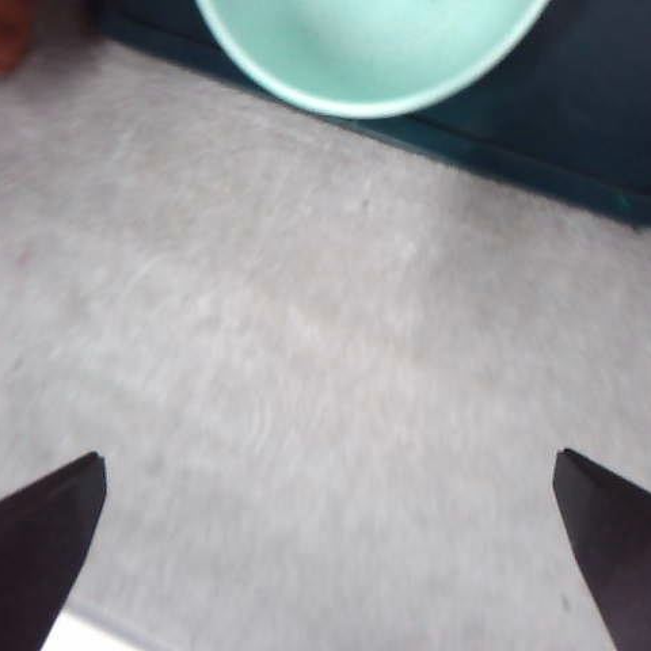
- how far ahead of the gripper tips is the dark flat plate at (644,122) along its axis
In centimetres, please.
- 12.9 cm
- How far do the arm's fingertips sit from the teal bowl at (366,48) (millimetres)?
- 178 mm
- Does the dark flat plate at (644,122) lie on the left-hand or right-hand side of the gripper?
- right
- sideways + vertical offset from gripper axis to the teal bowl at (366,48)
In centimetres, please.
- 1.4 cm right and 8.6 cm up
